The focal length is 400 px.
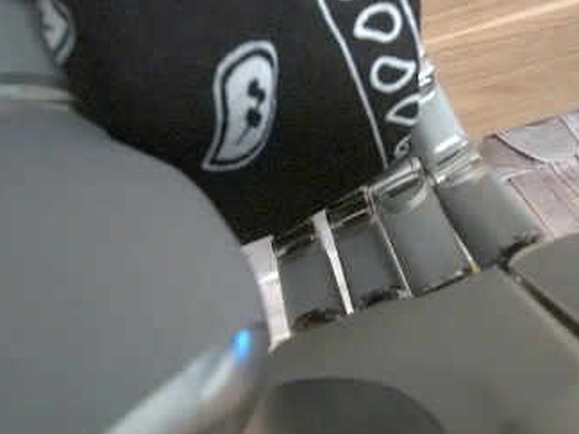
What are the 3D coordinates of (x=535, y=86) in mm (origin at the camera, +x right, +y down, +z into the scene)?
(271, -132, 405)

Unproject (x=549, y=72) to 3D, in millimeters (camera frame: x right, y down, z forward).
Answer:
(276, -141, 389)

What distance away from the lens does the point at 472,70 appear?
363mm

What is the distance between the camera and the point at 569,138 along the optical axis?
44.6cm

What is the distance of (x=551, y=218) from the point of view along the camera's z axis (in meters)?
0.389

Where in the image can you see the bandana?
(252,15)

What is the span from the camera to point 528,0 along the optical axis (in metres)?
0.307

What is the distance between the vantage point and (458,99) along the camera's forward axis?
0.396 meters

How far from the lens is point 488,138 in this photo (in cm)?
46.9

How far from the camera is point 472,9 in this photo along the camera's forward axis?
11.91 inches

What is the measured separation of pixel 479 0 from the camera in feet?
0.977
